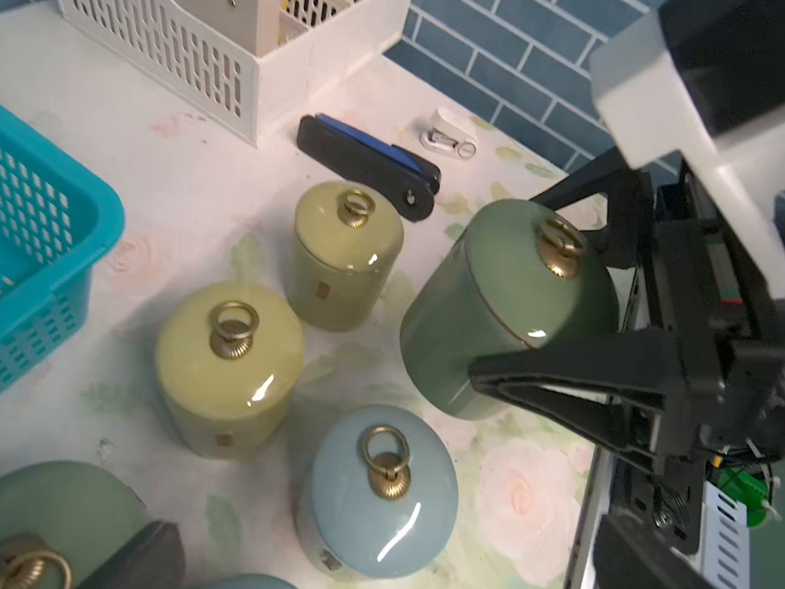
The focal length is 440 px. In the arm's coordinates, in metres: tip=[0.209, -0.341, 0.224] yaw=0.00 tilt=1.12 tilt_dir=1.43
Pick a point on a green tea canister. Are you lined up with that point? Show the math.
Green tea canister: at (508, 304)
Where the gripper would land if lowered vertically: (287, 584)
Error right in the image: about 0.060 m
Error up in the image: about 0.081 m
Image right, in the arm's axes = (cos(yaw), sin(yaw)) = (cos(0.00), sin(0.00)) = (1.000, 0.000)
Image up, in the arm's axes = (-sin(yaw), cos(yaw)) = (0.000, 1.000)
Move = error right * image right + error up * image up = 0.060 * (1.000, 0.000) + 0.081 * (0.000, 1.000) = (0.060, 0.081) m
Target = tip + move = (0.209, -0.341) + (0.060, 0.081) = (0.269, -0.260) m
Length of the move = sqrt(0.060^2 + 0.081^2) = 0.101 m
Lined up (within 0.02 m)? 0.101 >= 0.02, so no
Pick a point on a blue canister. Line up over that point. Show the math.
Blue canister: at (379, 501)
Where the gripper would land if lowered vertically: (287, 584)
Error right in the image: about 0.031 m
Error up in the image: about 0.027 m
Image right, in the arm's axes = (cos(yaw), sin(yaw)) = (cos(0.00), sin(0.00)) = (1.000, 0.000)
Image up, in the arm's axes = (-sin(yaw), cos(yaw)) = (0.000, 1.000)
Move = error right * image right + error up * image up = 0.031 * (1.000, 0.000) + 0.027 * (0.000, 1.000) = (0.031, 0.027) m
Target = tip + move = (0.209, -0.341) + (0.031, 0.027) = (0.240, -0.314) m
Length of the move = sqrt(0.031^2 + 0.027^2) = 0.041 m
Already lined up (within 0.02 m)? 0.041 >= 0.02, so no
